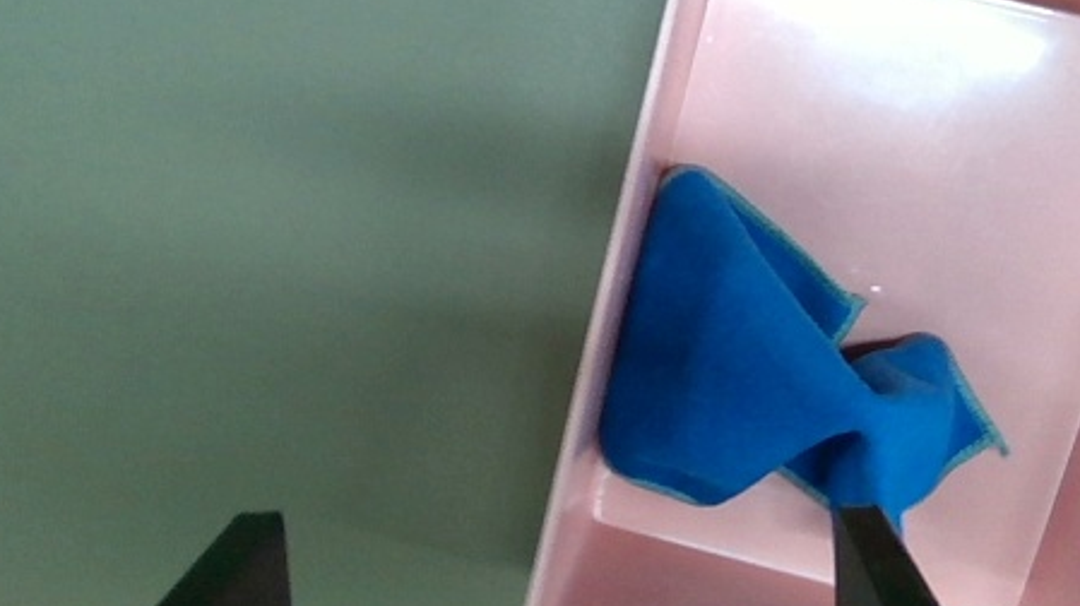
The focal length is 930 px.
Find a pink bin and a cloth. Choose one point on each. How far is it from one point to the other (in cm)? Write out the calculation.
Pink bin: at (1066, 152), depth ≈ 42.3 cm
Cloth: at (734, 388), depth ≈ 37.9 cm
Offset in the image plane ≈ 18.5 cm
Depth offset = 42.3 − 37.9 = 4.4 cm
Straight-line distance = √(offset in the image plane² + depth offset²) = √(18.5² + 4.4²) = 19.0 cm
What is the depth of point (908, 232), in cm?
43.6
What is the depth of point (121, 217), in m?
0.48
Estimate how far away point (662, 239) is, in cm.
41.3
